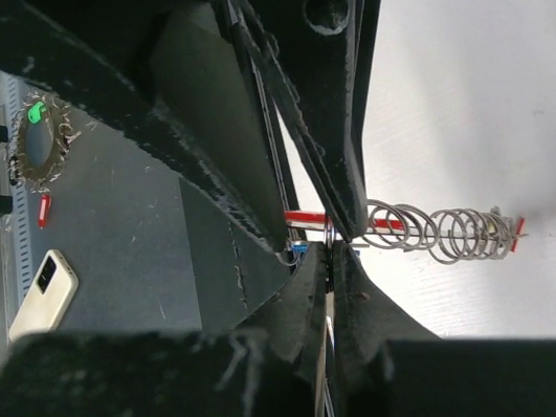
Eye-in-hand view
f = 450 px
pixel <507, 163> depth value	33.4 cm
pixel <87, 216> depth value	65.9 cm
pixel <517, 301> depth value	32.4 cm
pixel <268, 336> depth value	7.4 cm
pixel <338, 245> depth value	13.4 cm
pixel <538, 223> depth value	31.8 cm
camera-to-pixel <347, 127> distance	10.0 cm
